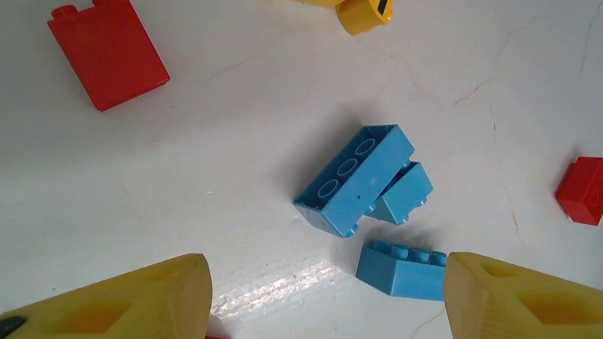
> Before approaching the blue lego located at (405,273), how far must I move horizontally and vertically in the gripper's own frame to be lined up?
Right by 43 mm / down by 89 mm.
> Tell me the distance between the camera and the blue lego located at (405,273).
Roughly 209 mm.
